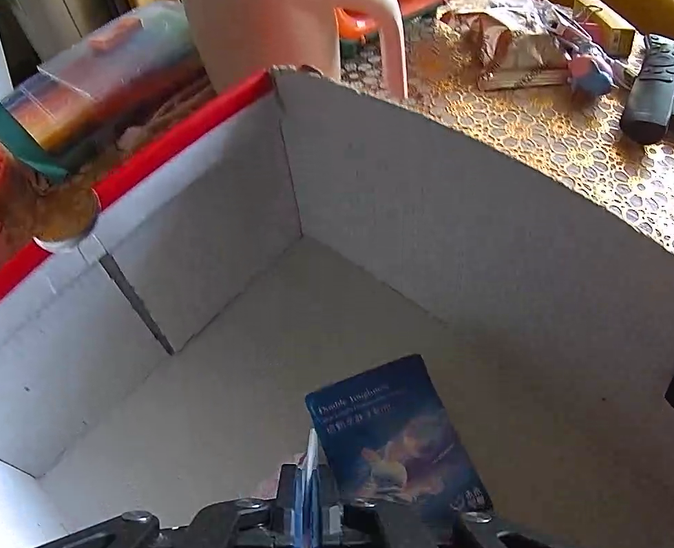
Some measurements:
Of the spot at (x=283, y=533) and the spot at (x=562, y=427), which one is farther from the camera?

the spot at (x=562, y=427)

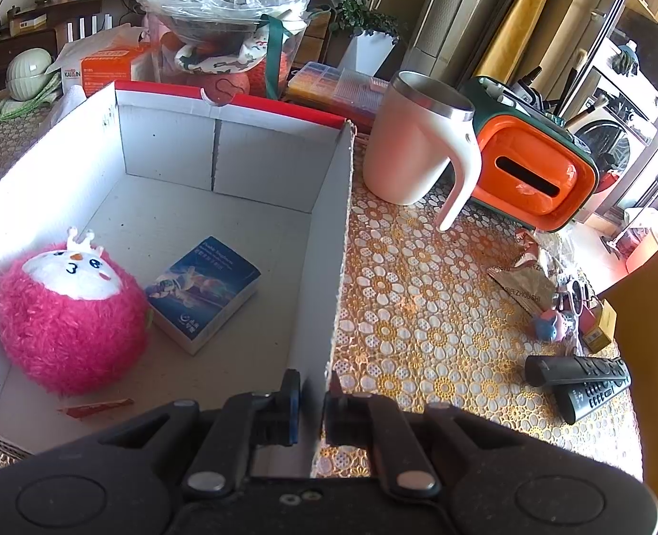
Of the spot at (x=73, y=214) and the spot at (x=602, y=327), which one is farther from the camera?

the spot at (x=602, y=327)

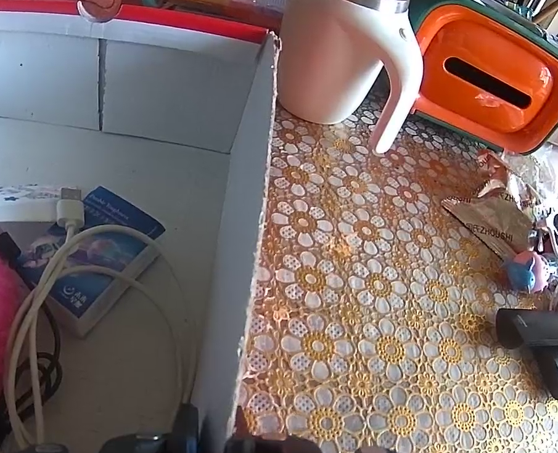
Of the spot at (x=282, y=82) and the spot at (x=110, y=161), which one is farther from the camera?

the spot at (x=282, y=82)

